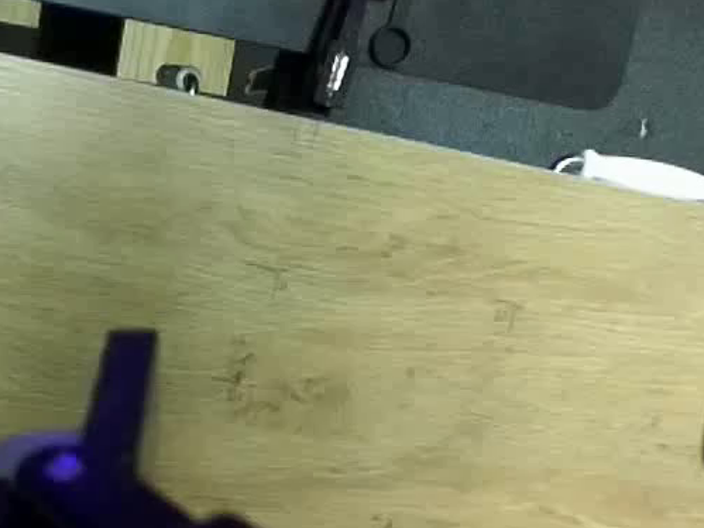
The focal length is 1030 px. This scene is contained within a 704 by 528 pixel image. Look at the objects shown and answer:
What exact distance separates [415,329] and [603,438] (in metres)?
0.128

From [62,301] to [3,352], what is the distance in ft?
0.121

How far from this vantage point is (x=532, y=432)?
0.571 meters

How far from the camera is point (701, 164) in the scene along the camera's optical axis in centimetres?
151.1

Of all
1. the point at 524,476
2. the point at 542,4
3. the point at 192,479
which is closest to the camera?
the point at 192,479

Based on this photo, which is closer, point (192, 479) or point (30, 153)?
point (30, 153)

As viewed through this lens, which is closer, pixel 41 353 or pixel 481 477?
pixel 41 353

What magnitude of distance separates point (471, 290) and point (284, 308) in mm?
100

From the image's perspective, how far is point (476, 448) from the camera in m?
0.562

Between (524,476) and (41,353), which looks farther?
(524,476)

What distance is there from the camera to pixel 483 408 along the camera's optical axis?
0.559 m

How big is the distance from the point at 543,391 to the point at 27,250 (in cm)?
28.1

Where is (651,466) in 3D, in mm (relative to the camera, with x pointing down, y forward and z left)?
(112, 598, -163)

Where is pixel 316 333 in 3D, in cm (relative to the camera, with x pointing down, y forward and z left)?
(3.5, 52.3, 1.9)

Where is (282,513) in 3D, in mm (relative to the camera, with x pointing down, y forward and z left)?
(129, 534, 37)

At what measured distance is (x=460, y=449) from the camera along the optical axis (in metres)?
0.560

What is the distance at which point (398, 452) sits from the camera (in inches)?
21.60

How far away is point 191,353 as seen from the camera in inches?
19.84

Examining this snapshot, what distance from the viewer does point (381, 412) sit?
0.542 meters

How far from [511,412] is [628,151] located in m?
0.979

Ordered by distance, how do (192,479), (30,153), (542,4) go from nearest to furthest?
(30,153), (192,479), (542,4)

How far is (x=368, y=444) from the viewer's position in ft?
1.781

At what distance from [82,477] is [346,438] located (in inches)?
17.02
